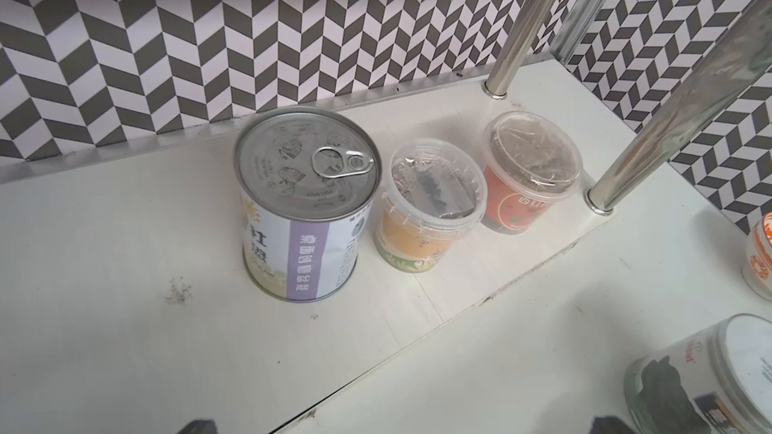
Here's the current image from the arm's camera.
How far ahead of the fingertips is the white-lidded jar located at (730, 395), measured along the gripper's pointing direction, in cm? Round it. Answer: Approx. 12 centimeters.
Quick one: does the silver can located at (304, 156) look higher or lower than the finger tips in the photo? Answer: Higher.
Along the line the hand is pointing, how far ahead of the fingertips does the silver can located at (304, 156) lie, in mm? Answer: Approx. 128 millimeters.
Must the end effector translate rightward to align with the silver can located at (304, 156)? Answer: No.
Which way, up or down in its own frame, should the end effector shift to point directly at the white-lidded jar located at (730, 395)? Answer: Down.
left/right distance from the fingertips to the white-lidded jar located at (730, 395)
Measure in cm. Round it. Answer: Right 23 centimeters.
